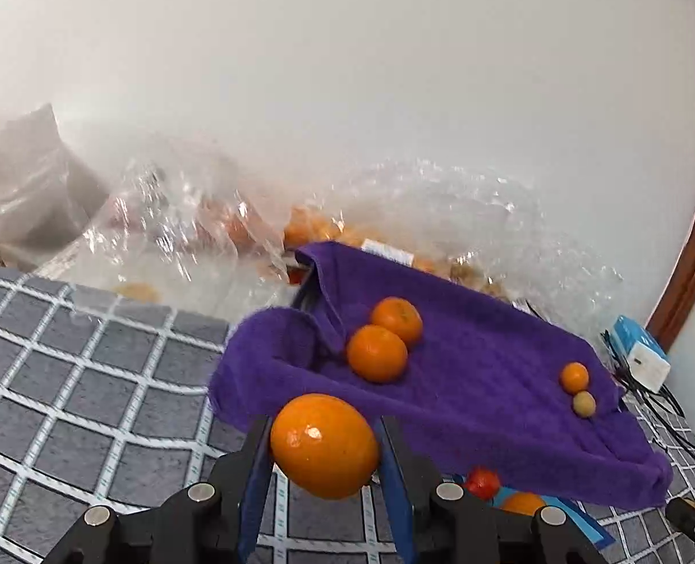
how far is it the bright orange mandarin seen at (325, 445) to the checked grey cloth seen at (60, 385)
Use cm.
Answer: Approximately 15.6 cm.
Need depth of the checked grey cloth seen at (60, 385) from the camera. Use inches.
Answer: Roughly 5.4 in from the viewpoint.
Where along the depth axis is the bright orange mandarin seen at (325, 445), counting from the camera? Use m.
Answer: Looks like 0.092 m.
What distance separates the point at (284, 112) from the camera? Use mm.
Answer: The point at (284, 112) sits about 411 mm away.
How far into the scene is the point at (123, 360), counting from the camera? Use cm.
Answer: I'd estimate 17.0 cm.
